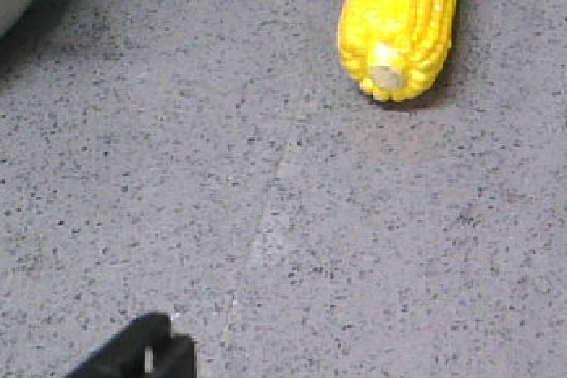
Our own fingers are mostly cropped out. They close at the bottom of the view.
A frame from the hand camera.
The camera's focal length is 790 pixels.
Question: Could you work out the full three-part move from my fingertips to the yellow corn? Roughly is fine.
Answer: Left: 0.01m, then up: 0.01m, then forward: 0.24m.

